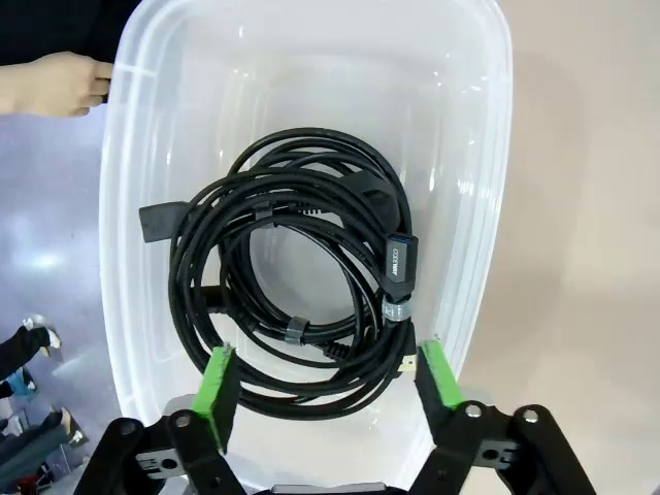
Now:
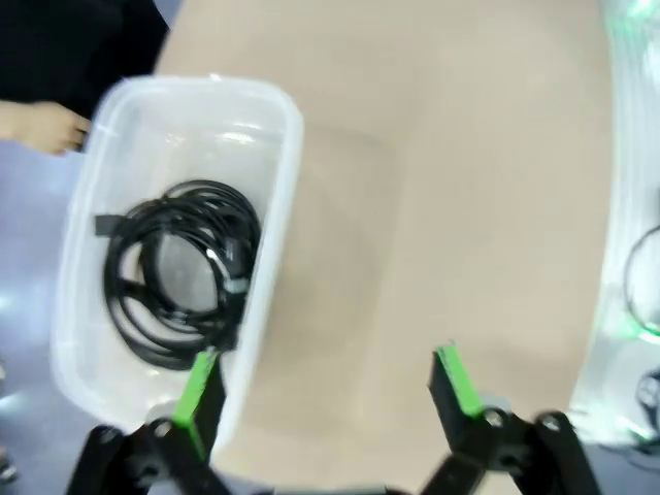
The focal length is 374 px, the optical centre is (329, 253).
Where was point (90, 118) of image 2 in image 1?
[113, 60]
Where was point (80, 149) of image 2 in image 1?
[106, 100]
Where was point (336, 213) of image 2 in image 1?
[510, 172]
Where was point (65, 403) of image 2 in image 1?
hidden
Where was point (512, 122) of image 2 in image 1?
out of view
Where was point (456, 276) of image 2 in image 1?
[645, 257]
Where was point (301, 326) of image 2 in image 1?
hidden
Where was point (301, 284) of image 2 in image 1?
hidden
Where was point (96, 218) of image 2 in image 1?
[144, 210]
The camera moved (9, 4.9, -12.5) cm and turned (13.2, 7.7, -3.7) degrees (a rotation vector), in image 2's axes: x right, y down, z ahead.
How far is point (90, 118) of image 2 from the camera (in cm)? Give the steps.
Same point in image 1: (113, 60)
Lens distortion: too large to triangulate
Depth ≈ 56.6 cm
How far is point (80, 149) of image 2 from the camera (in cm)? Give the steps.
Same point in image 1: (106, 100)
Lens distortion: too large to triangulate
Depth ≈ 56.5 cm
